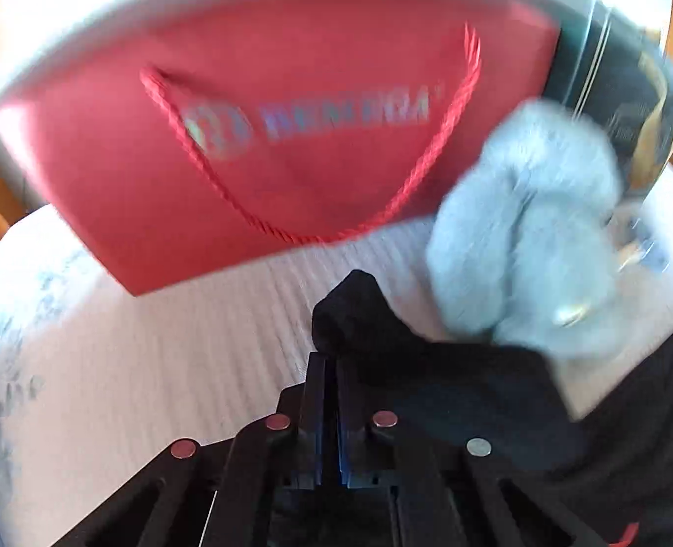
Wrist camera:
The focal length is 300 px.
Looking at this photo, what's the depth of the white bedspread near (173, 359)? about 141 mm
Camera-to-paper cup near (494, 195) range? I can't answer that: there isn't a paper cup in the photo.
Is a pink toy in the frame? nope
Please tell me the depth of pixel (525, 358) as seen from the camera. about 122 mm
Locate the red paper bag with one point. (281, 146)
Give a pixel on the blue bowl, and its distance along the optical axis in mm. This image doesn't seem to have a blue bowl in it.
